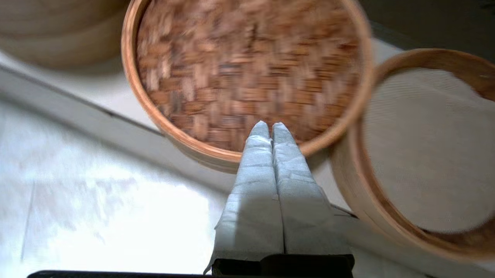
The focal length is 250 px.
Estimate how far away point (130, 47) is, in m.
0.258
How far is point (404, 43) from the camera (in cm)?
40.1
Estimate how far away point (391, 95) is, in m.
0.339
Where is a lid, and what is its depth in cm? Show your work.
Location: (247, 69)
Edges: (131, 87), (370, 87)
Apparent span = 370 - 131 = 239 px
Real span ≈ 25.0 cm
Distance from the camera = focal length * real span / apparent span = 250 * 25.0 / 239 = 26.2 cm
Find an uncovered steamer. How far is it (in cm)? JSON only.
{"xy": [425, 147], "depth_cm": 33.1}
